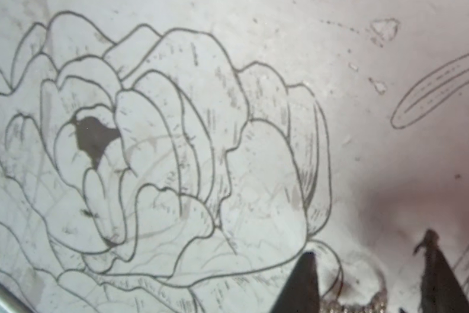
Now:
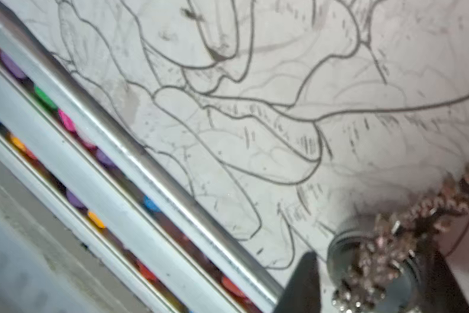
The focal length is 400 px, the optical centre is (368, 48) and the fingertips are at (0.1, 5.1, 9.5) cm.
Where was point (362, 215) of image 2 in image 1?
out of view
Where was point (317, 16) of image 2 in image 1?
[183, 210]
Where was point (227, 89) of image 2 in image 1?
[119, 268]
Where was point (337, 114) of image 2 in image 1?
[205, 280]
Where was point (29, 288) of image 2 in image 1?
out of view
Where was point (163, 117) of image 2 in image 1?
[65, 296]
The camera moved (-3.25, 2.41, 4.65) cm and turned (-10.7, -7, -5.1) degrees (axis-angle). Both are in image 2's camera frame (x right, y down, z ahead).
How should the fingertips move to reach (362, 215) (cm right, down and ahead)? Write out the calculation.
Match in image 1: out of view, so can't triangulate
Estimated depth ≈ 10.4 cm
Right of the camera ≈ -0.2 cm
Down from the camera ≈ 4.0 cm
Offset = (right, down, depth) − fingertips = (-0.2, 4.0, 10.4) − (0.1, 5.1, 9.5) = (-0.3, -1.1, 0.9) cm
Between the fingers? maybe
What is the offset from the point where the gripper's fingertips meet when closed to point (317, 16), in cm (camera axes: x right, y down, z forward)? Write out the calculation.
Match in image 1: (183, 210)
Lens distortion: small, but non-square pixels can throw off triangulation
Estimated depth ≈ 8.8 cm
Right of the camera = (x − centre x) × depth ÷ focal length = (317 − 368) × 8.8 ÷ 400 = -1.1 cm
Down from the camera = (y − centre y) × depth ÷ focal length = (16 − 48) × 8.8 ÷ 400 = -0.7 cm
Offset = (right, down, depth) − fingertips = (-1.1, -0.7, 8.8) − (0.1, 5.1, 9.5) = (-1.2, -5.8, -0.7) cm
Between the fingers? no
